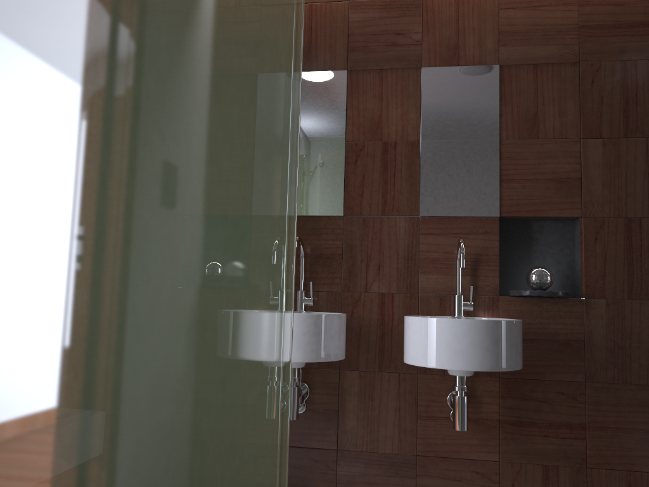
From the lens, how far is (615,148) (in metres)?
2.22

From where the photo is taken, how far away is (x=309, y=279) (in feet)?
7.73

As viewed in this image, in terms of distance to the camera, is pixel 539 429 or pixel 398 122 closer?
pixel 539 429

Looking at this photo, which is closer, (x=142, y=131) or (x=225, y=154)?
(x=142, y=131)

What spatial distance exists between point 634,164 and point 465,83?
73 centimetres

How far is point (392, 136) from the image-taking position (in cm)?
237

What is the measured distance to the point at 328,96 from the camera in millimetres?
2428

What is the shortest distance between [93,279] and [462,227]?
208cm

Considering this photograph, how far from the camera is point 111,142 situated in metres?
0.34

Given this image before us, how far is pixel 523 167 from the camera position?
2272mm

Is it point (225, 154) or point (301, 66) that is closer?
point (225, 154)

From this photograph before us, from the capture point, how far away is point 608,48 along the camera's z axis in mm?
2269

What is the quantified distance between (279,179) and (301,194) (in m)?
1.65

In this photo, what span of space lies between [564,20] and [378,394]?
67.2 inches

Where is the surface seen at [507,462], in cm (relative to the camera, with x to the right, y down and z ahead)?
(70, 84, 216)

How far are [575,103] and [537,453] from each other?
1.39 meters

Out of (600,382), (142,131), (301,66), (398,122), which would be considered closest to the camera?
(142,131)

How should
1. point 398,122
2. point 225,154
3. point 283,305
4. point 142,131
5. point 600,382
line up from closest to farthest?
point 142,131, point 225,154, point 283,305, point 600,382, point 398,122

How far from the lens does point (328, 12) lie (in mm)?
2473

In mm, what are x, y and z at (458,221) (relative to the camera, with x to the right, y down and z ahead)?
(546, -89, 2288)

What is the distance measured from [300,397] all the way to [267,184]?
1.76 meters

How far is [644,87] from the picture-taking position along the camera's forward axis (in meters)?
2.23

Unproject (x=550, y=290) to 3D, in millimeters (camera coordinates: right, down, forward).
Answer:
(845, 177, 2103)
